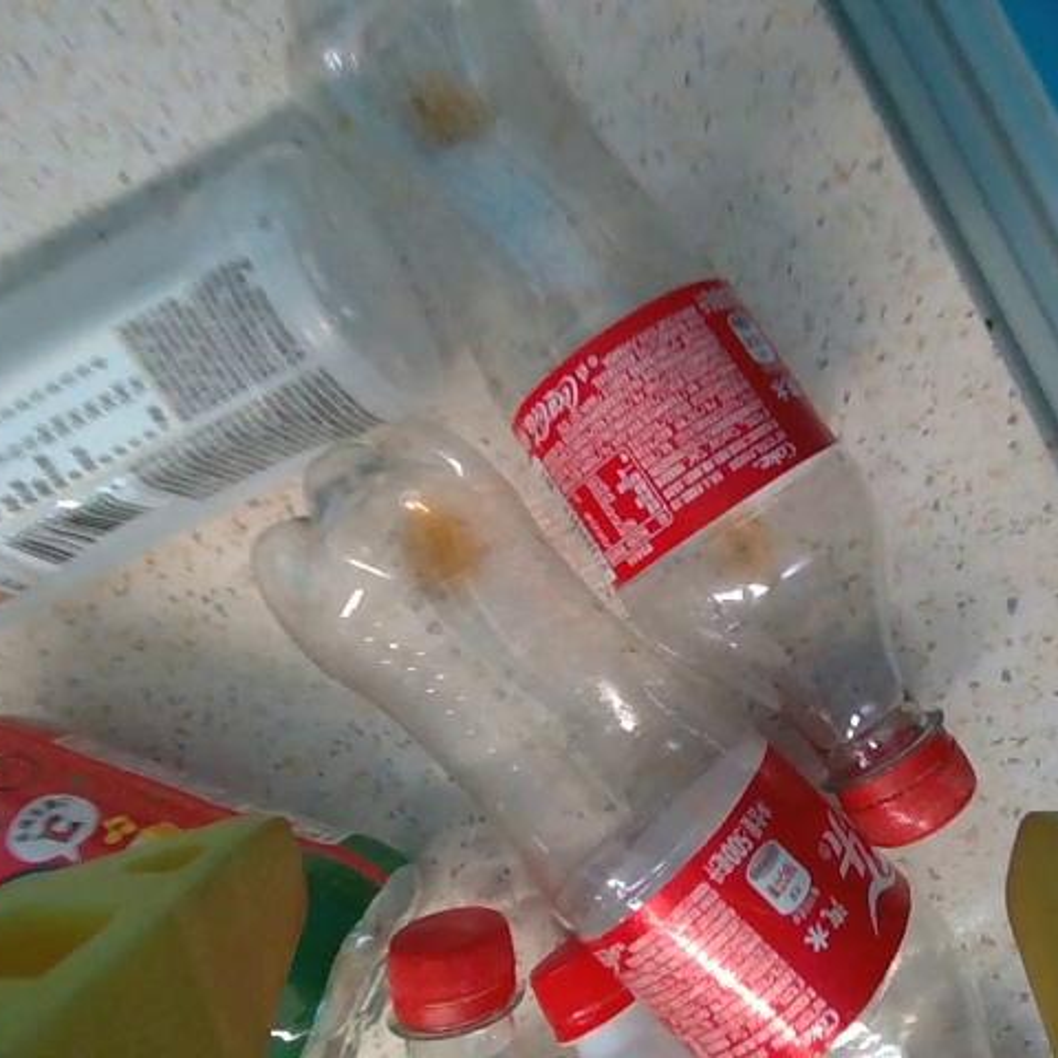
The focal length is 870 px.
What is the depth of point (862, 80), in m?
0.235
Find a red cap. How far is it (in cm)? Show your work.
Position in the image: (452, 981)
Opposite edges: (388, 982), (514, 959)
Span in the image = sqrt((514 - 388)^2 + (982 - 959)^2) = 128 px
Physical span: about 2.9 cm
Depth = focal length * physical span / span in the image = 870 * 2.9 / 128 = 19.7 cm
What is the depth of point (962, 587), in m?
0.229
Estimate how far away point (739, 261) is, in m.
0.237
